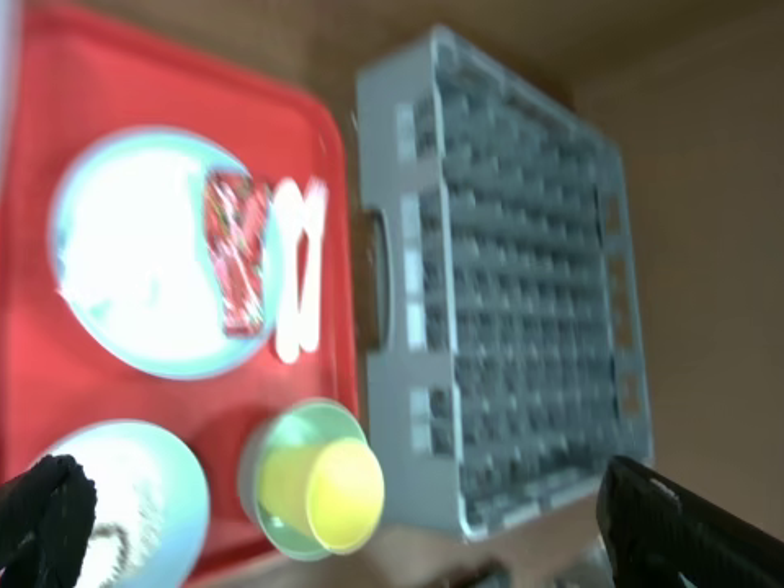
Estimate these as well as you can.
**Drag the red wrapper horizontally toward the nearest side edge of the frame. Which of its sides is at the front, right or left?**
left

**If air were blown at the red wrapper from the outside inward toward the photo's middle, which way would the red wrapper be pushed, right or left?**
right

